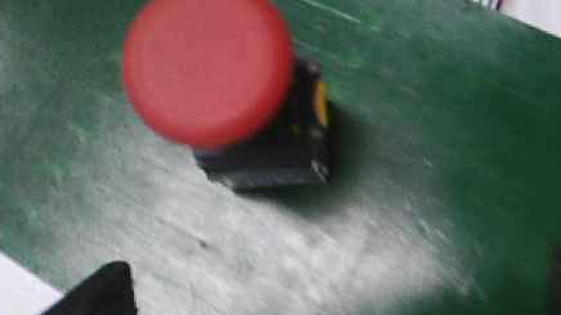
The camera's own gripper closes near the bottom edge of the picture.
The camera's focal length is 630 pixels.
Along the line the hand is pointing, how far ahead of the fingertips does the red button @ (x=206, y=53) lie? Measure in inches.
1.4 in
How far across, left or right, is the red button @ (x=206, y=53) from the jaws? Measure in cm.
left 3.0 cm
